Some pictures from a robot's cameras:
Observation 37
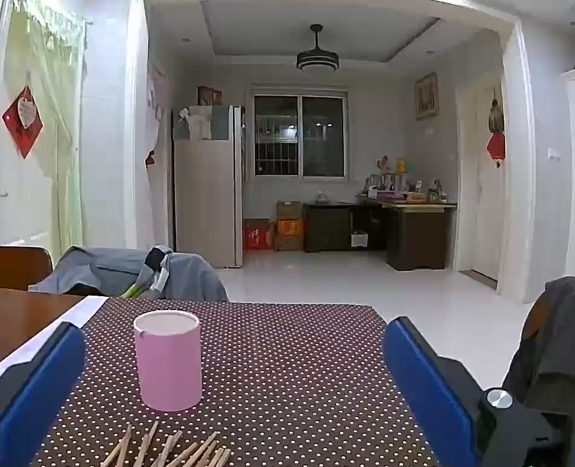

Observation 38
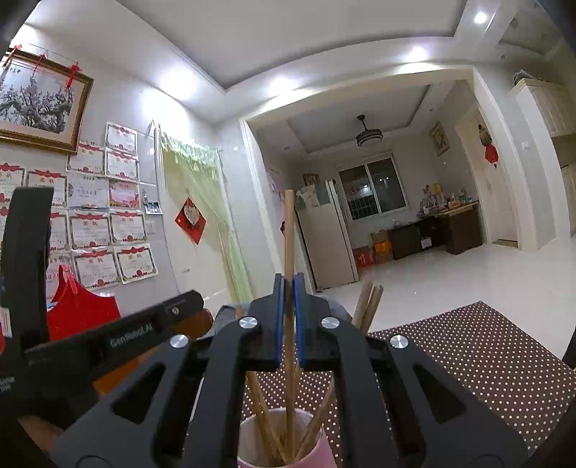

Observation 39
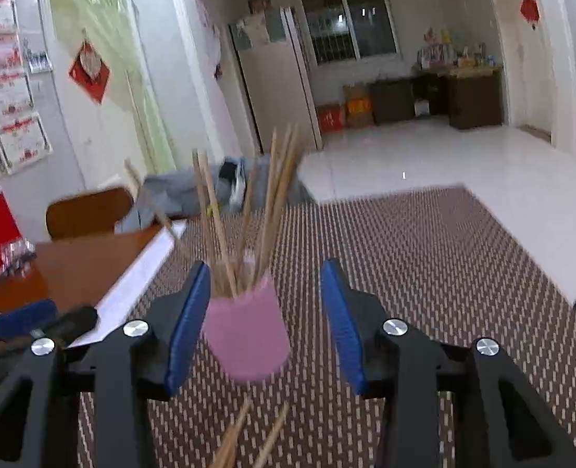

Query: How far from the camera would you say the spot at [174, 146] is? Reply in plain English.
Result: Close to 7.3 feet.
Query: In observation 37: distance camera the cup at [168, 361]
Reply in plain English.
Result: Somewhere near 1.3 feet.
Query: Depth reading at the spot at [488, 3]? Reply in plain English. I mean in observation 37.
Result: That's 7.5 feet.
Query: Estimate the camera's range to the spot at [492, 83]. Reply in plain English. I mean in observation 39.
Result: 9.1 feet from the camera.
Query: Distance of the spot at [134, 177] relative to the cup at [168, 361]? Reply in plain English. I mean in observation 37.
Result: ~7.0 feet
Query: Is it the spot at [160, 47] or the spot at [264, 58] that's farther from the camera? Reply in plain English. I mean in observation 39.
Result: Probably the spot at [264, 58].
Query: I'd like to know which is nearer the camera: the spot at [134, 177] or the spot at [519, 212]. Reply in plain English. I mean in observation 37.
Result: The spot at [134, 177] is the nearer one.
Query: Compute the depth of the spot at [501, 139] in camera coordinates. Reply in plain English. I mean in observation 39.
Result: Depth: 8.5 feet.
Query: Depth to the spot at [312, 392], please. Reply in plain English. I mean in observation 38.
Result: Depth: 0.9 feet.
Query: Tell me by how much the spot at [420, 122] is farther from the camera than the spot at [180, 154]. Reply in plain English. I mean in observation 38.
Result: About 6.1 feet further away.
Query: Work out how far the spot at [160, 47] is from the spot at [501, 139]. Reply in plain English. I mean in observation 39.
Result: ~10.4 feet
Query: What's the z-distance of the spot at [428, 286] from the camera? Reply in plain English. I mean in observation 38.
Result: 6.8 feet or so.
